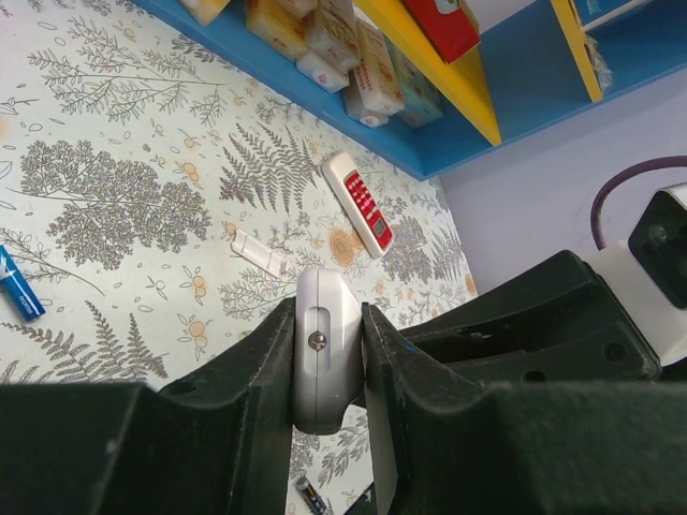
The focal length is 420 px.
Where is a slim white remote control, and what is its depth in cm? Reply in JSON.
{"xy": [339, 171], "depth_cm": 49.1}
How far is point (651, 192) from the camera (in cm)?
64.4
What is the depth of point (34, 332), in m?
0.231
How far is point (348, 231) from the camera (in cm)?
50.0
